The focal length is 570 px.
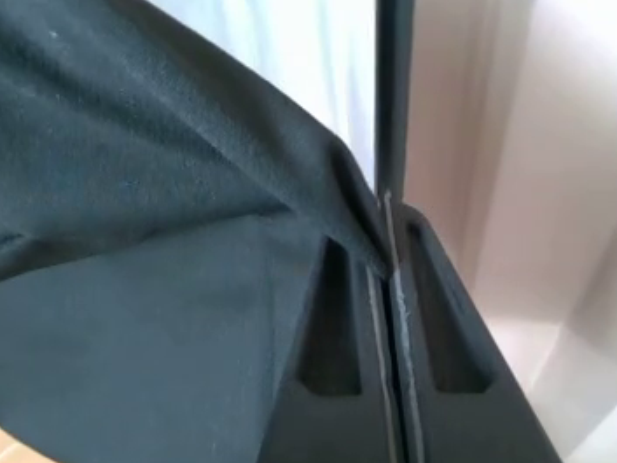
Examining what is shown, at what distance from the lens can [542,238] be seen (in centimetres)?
68.0

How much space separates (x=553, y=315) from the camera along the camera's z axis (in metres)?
0.78

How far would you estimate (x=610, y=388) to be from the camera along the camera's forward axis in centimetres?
80.5

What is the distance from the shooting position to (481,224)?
728mm

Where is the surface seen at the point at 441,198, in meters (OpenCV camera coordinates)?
(0.174, -0.043, 0.737)

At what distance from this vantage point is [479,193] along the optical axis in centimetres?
69.0

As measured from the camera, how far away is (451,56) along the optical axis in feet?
1.88

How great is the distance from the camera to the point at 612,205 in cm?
58.2

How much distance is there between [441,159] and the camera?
68.8 cm

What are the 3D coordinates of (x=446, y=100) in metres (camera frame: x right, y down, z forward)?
(0.152, -0.143, 0.618)

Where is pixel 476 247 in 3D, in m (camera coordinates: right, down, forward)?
(0.230, 0.021, 0.768)

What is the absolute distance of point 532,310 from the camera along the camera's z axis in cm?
79.4
